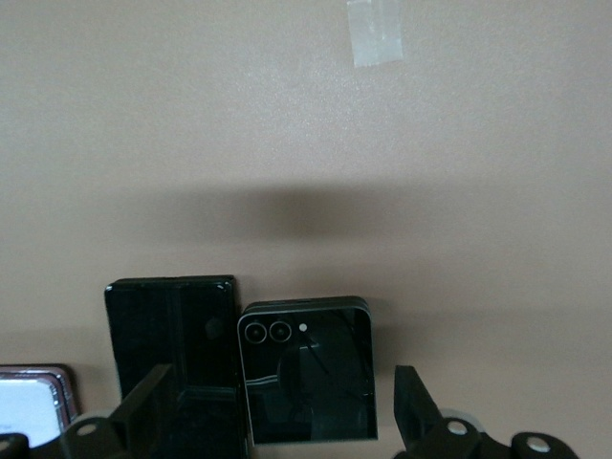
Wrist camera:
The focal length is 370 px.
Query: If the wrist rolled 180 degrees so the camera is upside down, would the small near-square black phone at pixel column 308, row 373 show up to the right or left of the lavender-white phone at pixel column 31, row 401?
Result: Left
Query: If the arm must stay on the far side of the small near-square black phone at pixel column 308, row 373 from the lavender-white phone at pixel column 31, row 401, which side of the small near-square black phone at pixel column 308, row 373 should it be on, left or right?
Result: Right
